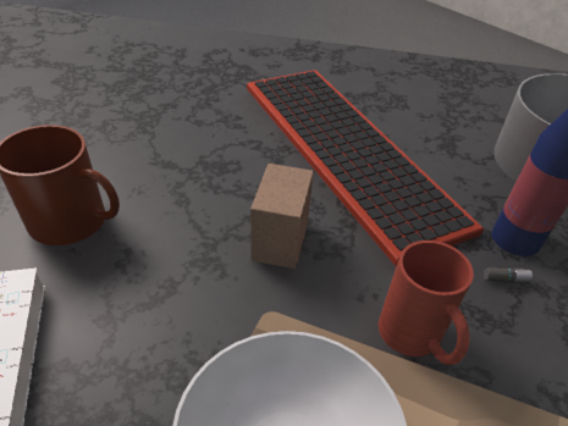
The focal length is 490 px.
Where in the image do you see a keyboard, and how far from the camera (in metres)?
[363, 165], 0.681 metres

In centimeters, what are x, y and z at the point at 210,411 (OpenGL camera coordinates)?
(-6.2, -16.9, -40.1)

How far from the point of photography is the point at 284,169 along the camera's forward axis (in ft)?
1.84

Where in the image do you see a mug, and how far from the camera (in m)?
(423, 309), 0.428 m

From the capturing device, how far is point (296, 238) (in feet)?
1.72

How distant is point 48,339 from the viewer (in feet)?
1.55

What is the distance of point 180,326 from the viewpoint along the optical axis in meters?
0.49

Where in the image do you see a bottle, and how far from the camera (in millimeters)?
(561,159), 502 millimeters

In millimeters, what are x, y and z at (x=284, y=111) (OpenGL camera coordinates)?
(1, 153, -773)

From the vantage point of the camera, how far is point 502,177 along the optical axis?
70.4cm

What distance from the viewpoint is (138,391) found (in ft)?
1.43

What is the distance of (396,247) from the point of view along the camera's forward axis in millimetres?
570

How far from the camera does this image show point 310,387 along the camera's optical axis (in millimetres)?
432
